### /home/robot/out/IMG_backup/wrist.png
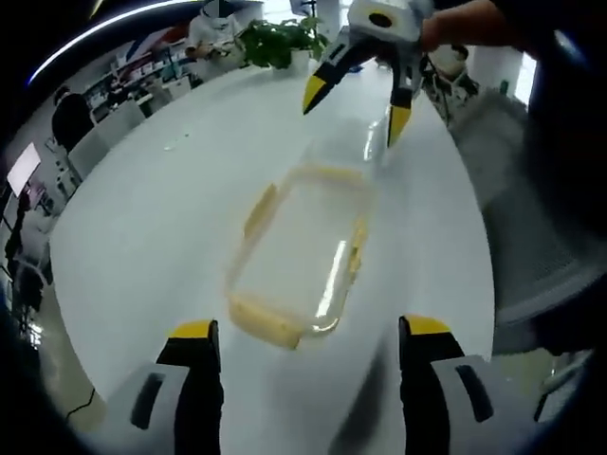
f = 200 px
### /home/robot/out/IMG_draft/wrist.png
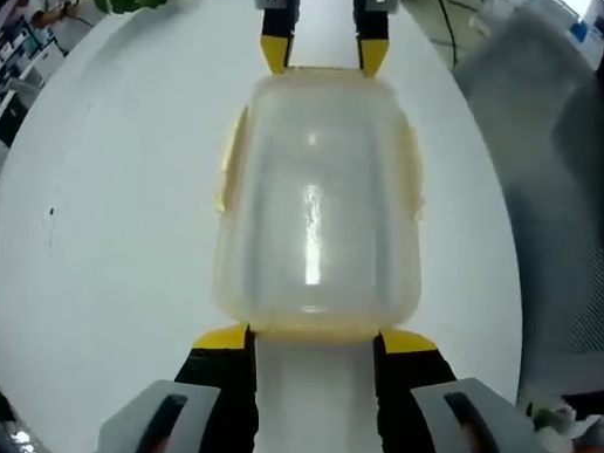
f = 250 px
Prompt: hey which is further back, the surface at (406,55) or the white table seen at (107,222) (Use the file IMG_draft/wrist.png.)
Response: The surface at (406,55)

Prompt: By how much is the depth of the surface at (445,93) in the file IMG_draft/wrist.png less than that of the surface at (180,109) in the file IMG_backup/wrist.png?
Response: 31.2 centimeters

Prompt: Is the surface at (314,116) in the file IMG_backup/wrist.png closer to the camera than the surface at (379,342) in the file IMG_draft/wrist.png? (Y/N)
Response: N

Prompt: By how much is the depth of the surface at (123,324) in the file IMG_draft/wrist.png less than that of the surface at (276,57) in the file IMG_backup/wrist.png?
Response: 38.9 centimeters

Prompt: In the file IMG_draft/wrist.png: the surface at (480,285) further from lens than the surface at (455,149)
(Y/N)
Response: N

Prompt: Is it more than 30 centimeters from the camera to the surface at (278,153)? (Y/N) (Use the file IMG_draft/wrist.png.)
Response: N

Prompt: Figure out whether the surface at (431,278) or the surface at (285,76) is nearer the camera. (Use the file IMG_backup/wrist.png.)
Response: The surface at (431,278)

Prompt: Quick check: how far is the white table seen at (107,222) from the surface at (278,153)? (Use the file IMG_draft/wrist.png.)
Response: 20.5 centimeters

